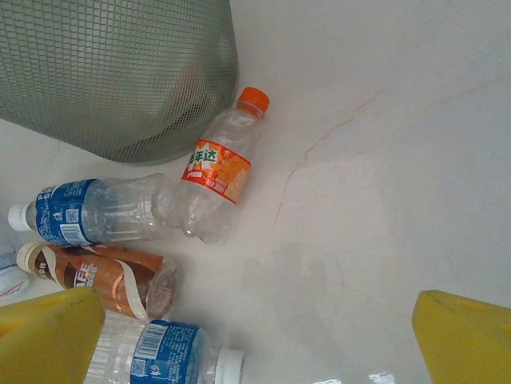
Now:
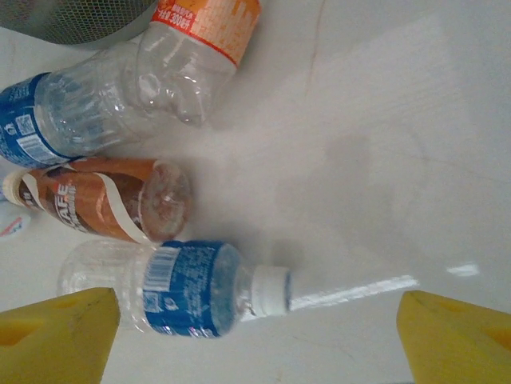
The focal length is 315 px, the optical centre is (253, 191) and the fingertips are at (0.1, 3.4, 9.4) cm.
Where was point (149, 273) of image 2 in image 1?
[141, 343]
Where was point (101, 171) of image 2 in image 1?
[121, 259]
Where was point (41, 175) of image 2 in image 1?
[59, 250]
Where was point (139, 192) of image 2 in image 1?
[150, 280]
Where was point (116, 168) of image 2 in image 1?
[134, 258]
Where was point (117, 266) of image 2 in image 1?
[114, 334]
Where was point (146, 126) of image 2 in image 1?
[162, 232]
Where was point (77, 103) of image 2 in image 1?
[117, 208]
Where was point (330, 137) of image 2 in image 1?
[283, 259]
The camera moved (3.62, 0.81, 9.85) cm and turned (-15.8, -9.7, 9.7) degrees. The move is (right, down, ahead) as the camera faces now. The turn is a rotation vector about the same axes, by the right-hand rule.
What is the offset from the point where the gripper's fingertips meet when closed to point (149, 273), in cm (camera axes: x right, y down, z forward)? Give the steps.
Same point in image 1: (141, 343)
Lens distortion: small
Corrected for the turn = (141, 343) rotated by (15.8, 9.7, -9.7) degrees = (222, 253)
Shift in x = 222 - 149 = 73 px
Pixels from centre = 222 - 253 = -31 px
Depth = (focal length * move right - pixels from centre * move ahead) / shift = (315 * 3.62 - (-31) * 9.85) / 73 = (1140.3 - (-305.35)) / 73 = 1445.65 / 73 = 19.8 cm
Right of the camera = (x - centre x) * depth / focal length = (149 - 253) * 19.8 / 315 = -6.5 cm
Down from the camera = (y - centre y) * depth / focal length = (273 - 191) * 19.8 / 315 = 5.2 cm
Offset = (right, down, depth) - fingertips = (-6.5, 5.2, 19.8) - (0.1, 3.4, 9.4) = (-6.6, 1.8, 10.4) cm
Between the fingers? no
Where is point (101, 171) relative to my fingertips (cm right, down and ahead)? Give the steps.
Same point in image 1: (121, 259)
Lens distortion: small
Corrected for the turn = (121, 259) rotated by (15.8, 9.7, -9.7) degrees = (188, 185)
Shift in x = 188 - 101 = 87 px
Pixels from centre = 188 - 253 = -65 px
Depth = (focal length * move right - pixels from centre * move ahead) / shift = (315 * 3.62 - (-65) * 9.85) / 87 = (1140.3 - (-640.25)) / 87 = 1780.55 / 87 = 20.5 cm
Right of the camera = (x - centre x) * depth / focal length = (101 - 253) * 20.5 / 315 = -9.9 cm
Down from the camera = (y - centre y) * depth / focal length = (171 - 191) * 20.5 / 315 = -1.3 cm
Offset = (right, down, depth) - fingertips = (-9.9, -1.3, 20.5) - (0.1, 3.4, 9.4) = (-10.0, -4.7, 11.1) cm
Between the fingers? no
